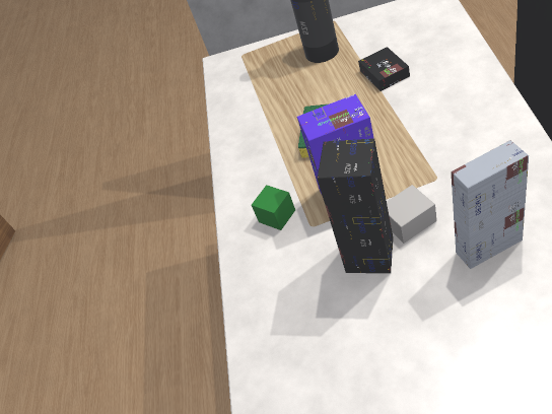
Could you check if the cube seen at 273,207 is closer to the camera than 53 in? Return a boolean.
Answer: True
Measure the cube seen at 273,207 to the box seen at 356,204, straight line. A rough figure will do. Answer in a sentence.
Answer: In the real scene, the cube seen at 273,207 and the box seen at 356,204 are separated by 9 in, point to point.
Checking: how far is the box seen at 356,204 from my camera right now? A rough figure will do. Answer in a sentence.
Answer: The box seen at 356,204 lies at roughly 32 in from the camera.
Looking at this photo, what's the depth of point 511,208? A rough figure will do. Answer in a sentence.
Answer: The z-distance from the camera to point 511,208 is 33 in.
Please determine whether point 357,270 is closer to the camera than point 362,193. Return a boolean.
Answer: False
